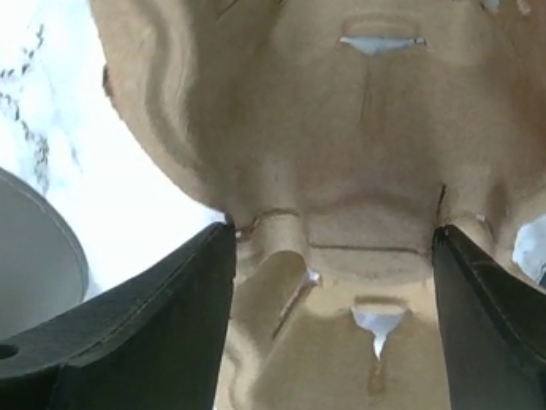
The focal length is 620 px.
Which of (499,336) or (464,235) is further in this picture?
(464,235)

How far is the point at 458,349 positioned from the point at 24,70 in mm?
144

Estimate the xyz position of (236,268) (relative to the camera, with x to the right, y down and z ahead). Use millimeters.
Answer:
(-9, 15, 157)

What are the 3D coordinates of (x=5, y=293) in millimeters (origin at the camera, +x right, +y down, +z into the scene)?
(-89, 29, 225)

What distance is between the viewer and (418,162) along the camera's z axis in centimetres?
14.0

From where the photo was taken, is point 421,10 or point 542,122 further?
point 421,10

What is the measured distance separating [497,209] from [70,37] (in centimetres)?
12.3

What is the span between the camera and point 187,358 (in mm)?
112

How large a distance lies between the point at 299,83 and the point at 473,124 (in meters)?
0.044

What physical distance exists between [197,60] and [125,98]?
0.017 meters

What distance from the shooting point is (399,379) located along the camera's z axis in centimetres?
19.7

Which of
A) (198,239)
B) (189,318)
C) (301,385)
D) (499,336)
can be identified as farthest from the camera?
(301,385)

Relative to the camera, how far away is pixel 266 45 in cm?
15.1

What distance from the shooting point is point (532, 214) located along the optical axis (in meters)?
0.128

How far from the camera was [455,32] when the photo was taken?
0.142 m

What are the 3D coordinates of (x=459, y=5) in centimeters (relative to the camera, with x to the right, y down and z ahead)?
(4.4, -4.7, 14.0)

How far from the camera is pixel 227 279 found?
0.143 meters

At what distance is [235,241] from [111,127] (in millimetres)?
68

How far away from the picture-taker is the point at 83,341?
0.277 ft

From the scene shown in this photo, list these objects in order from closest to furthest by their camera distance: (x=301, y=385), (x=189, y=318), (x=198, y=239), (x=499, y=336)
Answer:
(x=499, y=336) < (x=189, y=318) < (x=198, y=239) < (x=301, y=385)

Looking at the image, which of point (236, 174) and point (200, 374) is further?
point (236, 174)

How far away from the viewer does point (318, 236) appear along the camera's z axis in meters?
0.147

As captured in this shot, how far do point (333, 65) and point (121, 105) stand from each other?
53 mm
